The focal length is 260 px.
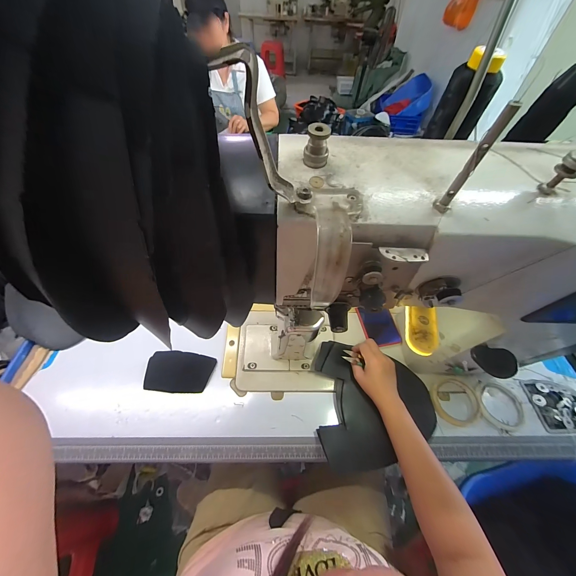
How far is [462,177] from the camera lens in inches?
6.71

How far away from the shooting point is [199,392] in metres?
0.519

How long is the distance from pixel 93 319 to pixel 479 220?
0.265 meters

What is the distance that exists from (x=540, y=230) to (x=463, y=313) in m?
0.231

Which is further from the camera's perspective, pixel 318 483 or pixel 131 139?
pixel 318 483

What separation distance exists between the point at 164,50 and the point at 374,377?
1.653 ft

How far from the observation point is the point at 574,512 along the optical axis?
52.6 centimetres

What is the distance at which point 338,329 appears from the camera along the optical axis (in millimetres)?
271

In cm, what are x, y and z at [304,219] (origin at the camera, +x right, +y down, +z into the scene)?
(1.2, -5.0, 18.9)

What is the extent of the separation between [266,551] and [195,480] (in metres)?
0.886

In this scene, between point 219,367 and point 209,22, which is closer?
point 219,367

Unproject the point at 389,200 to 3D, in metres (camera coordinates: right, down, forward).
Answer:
(0.077, -0.066, 0.194)

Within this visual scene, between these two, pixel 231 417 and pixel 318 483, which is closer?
pixel 231 417

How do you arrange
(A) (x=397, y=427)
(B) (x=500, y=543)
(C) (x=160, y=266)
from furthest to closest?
(B) (x=500, y=543) → (A) (x=397, y=427) → (C) (x=160, y=266)

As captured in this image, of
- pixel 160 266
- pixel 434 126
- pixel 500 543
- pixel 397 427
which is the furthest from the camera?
pixel 500 543

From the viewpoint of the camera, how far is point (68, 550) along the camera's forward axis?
0.749 meters

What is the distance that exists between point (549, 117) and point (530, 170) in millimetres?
152

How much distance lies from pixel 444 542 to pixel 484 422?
251 mm

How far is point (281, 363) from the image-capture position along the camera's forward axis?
1.790 feet

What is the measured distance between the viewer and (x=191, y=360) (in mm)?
552

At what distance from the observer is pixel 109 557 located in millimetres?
881

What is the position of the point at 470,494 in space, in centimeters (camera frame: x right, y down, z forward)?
(36.4, 41.3, 51.4)

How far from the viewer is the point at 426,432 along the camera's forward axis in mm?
486
